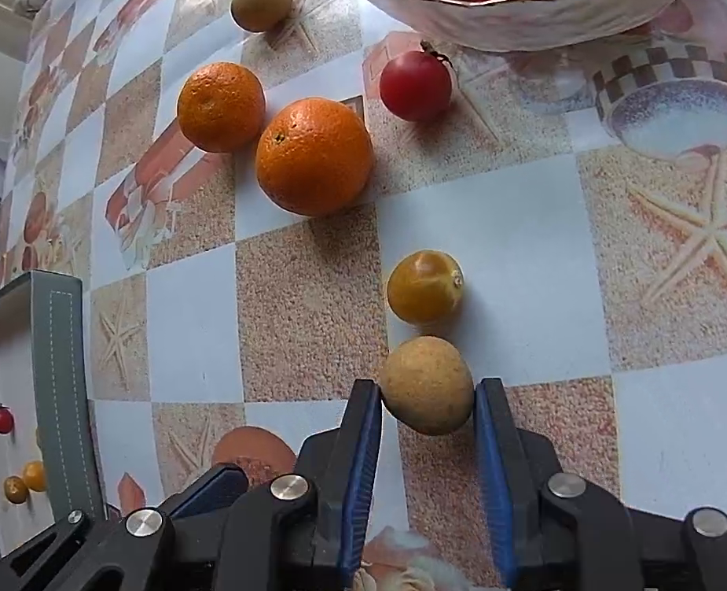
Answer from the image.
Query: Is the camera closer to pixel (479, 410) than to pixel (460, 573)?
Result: Yes
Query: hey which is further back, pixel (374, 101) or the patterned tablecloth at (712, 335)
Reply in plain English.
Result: My answer is pixel (374, 101).
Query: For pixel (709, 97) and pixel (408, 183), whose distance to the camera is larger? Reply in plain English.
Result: Pixel (408, 183) is more distant.
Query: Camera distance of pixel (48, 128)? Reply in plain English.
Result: Somewhere near 33.6 cm.
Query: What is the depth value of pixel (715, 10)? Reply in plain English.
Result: Somewhere near 10.0 cm.
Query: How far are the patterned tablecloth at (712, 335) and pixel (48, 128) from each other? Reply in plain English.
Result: The distance is about 46.2 cm.
